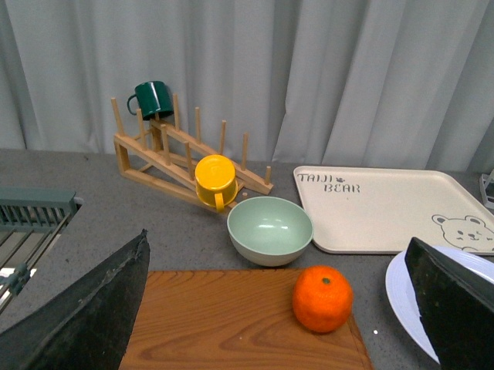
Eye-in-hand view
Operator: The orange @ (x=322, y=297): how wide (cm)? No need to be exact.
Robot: Somewhere near 7 centimetres.
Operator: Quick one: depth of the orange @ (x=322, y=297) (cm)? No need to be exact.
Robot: Roughly 35 centimetres from the viewpoint.
